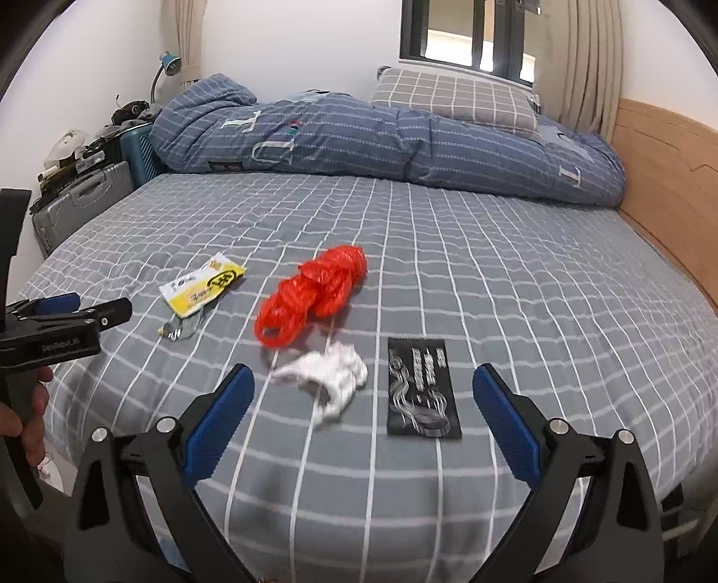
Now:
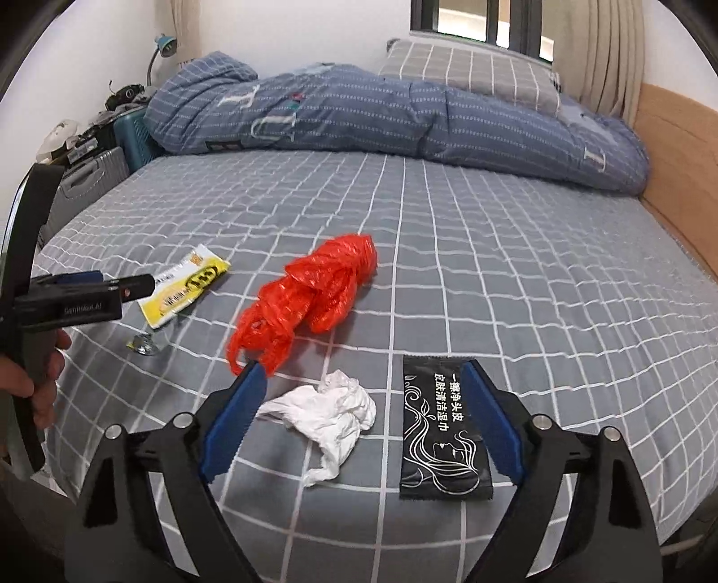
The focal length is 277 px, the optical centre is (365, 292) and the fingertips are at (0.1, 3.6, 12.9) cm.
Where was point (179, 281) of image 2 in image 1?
[201, 282]
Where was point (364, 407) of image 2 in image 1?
[359, 367]
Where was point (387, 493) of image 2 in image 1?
[377, 432]
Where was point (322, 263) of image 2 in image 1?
[325, 264]
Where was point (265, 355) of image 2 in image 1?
[283, 330]
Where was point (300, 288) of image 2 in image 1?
[309, 283]
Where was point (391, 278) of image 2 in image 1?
[378, 281]
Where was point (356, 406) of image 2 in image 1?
[353, 365]
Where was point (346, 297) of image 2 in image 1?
[343, 291]
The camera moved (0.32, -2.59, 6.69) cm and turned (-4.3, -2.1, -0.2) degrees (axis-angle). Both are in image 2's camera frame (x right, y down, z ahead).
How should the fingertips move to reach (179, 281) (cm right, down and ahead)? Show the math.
Match in image 1: (201, 282)
Lens distortion: too large to triangulate
Depth by eye ≈ 25.3 cm
Right of the camera ≈ -20.4 cm
Down from the camera ≈ -1.1 cm
From the fingertips = (right, down, depth) − fingertips = (-20.4, -1.1, 25.3) − (0.1, 3.6, 12.9) = (-20.5, -4.7, 12.4) cm
If I closed now, would that point be between the fingertips? no
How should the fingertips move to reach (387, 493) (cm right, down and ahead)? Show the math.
Match in image 1: (377, 432)
Lens distortion: too large to triangulate
Depth by eye ≈ 13.0 cm
Right of the camera ≈ 1.2 cm
Down from the camera ≈ 11.8 cm
From the fingertips = (right, down, depth) − fingertips = (1.2, 11.8, 13.0) − (0.1, 3.6, 12.9) = (1.1, 8.2, 0.1) cm
If I closed now, would that point be between the fingertips? no
